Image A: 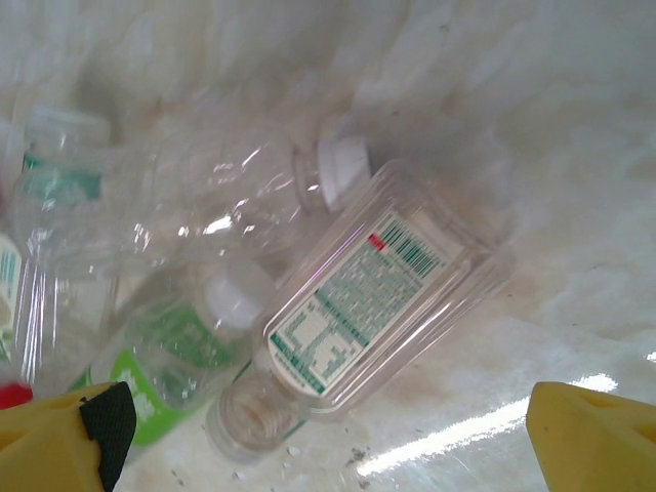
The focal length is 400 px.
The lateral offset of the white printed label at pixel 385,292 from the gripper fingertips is 19 mm to the right.
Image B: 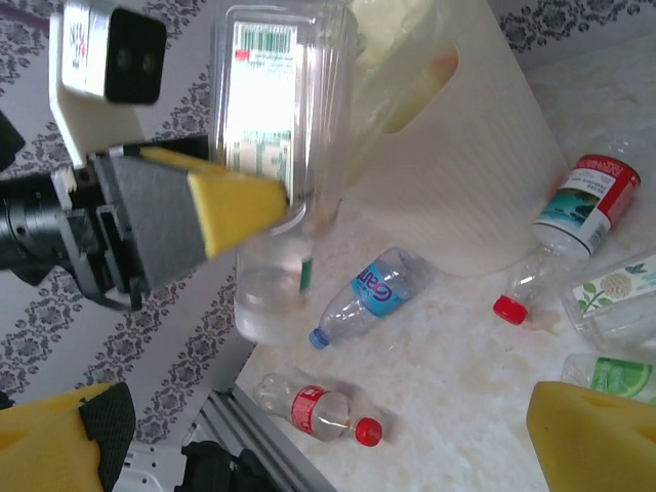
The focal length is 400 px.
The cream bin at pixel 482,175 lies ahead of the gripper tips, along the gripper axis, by 318 mm.
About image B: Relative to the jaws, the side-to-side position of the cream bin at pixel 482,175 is 152 mm to the right.
